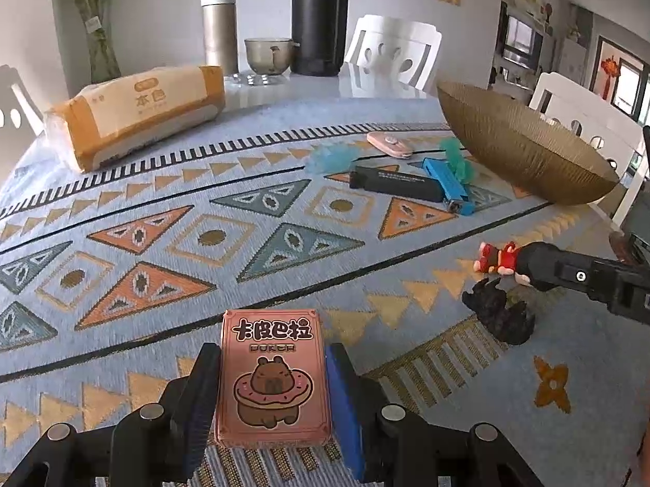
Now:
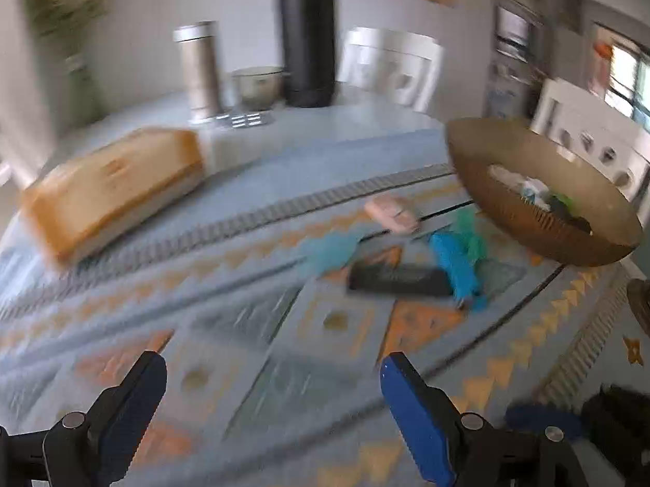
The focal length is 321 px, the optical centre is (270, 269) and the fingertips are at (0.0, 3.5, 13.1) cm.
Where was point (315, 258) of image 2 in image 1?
[322, 165]
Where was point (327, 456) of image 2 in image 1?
[336, 299]
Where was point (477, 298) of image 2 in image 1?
[466, 201]
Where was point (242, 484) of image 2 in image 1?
[254, 315]
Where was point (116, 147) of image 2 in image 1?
[144, 74]
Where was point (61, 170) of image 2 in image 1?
[95, 87]
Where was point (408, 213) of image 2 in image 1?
[403, 144]
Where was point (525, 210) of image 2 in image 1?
[506, 138]
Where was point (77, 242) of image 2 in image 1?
[102, 144]
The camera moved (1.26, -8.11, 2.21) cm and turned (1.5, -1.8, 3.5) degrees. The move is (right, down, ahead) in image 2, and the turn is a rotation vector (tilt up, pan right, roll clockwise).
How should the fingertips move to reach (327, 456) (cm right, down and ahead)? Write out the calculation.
Match in image 1: (336, 299)
Lens distortion: too large to triangulate
Estimated depth ≈ 14.7 cm
Right of the camera ≈ 3.0 cm
Down from the camera ≈ 9.9 cm
From the fingertips = (right, down, depth) - fingertips = (3.0, 9.9, 14.7) - (0.0, 3.5, 13.1) = (3.0, 6.4, 1.6) cm
Would closing now pinch that exact spot? no
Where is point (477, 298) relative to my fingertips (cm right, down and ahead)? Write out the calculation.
Match in image 1: (466, 201)
Lens distortion: too large to triangulate
Estimated depth ≈ 19.8 cm
Right of the camera ≈ 15.2 cm
Down from the camera ≈ 2.1 cm
From the fingertips = (right, down, depth) - fingertips = (15.2, 2.1, 19.8) - (0.0, 3.5, 13.1) = (15.2, -1.4, 6.7) cm
Would closing now pinch that exact spot? no
